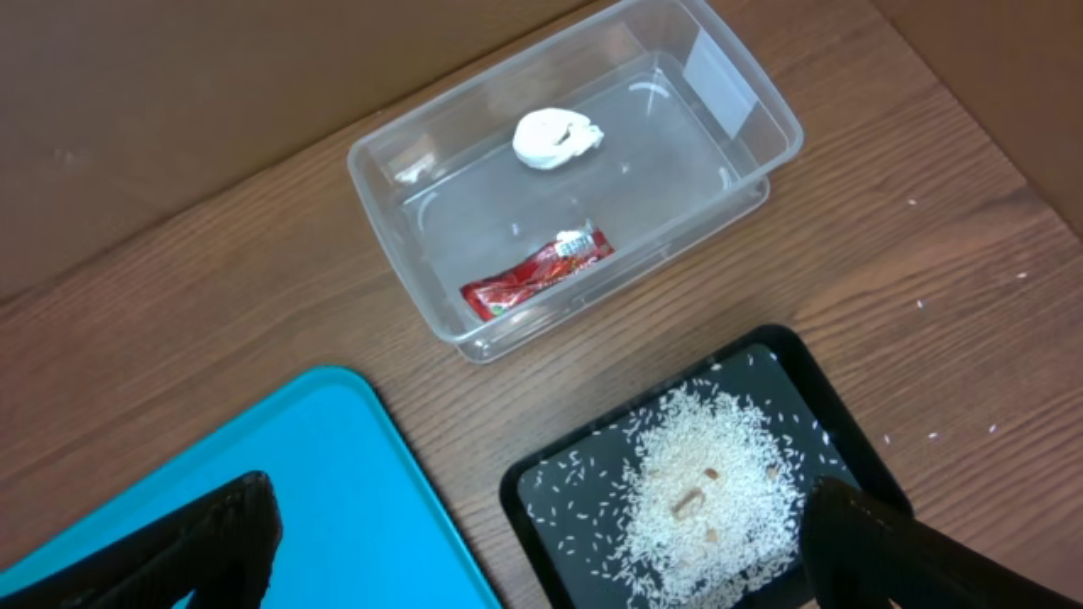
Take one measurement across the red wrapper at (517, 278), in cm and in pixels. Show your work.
True size ≈ 13.2 cm
Endpoints: (471, 304), (601, 234)
Size in pixels = √((601 - 471)² + (304 - 234)²) = 148 px
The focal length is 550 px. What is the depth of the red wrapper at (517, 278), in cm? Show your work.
Depth = focal length · true size / size in pixels = 550 · 13.2 / 148 = 49.1 cm
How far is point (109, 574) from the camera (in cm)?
6.1
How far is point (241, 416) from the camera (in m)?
0.48
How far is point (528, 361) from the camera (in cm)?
48.9
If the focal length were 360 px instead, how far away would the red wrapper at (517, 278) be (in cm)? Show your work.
Depth = focal length · true size / size in pixels = 360 · 13.2 / 148 = 32.1 cm
